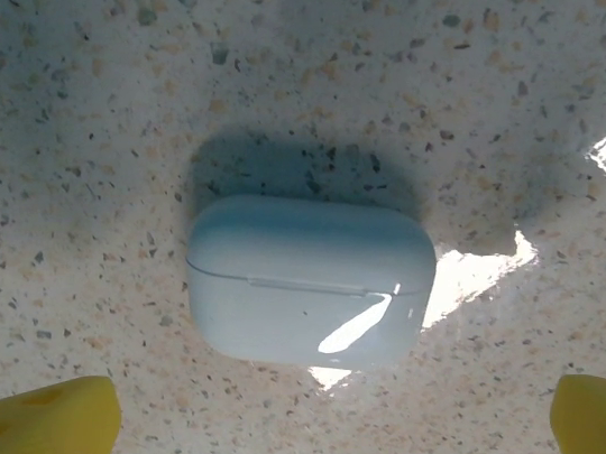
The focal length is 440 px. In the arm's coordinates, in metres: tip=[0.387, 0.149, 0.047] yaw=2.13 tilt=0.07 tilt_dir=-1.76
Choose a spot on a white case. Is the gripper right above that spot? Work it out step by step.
White case: pixel (309, 281)
Spot straight below the gripper: (336, 347)
Gap right in the image ≈ -0.006 m
Gap up in the image ≈ 0.019 m
Image right, in the arm's axes = (cos(yaw), sin(yaw)) = (cos(2.13), sin(2.13)) = (-0.531, 0.848)
Image up, in the arm's axes = (-sin(yaw), cos(yaw)) = (-0.848, -0.531)
Move = gap right × image right + gap up × image up = -0.006 × (-0.531, 0.848) + 0.019 × (-0.848, -0.531) = (-0.013, -0.015) m
New position = tip + move = (0.387, 0.149) + (-0.013, -0.015) = (0.374, 0.134) m
Distance to move = √((-0.013)² + (-0.015)²) = 0.01985 m
Lined up (within 0.02 m)? 0.01985 < 0.02, so yes
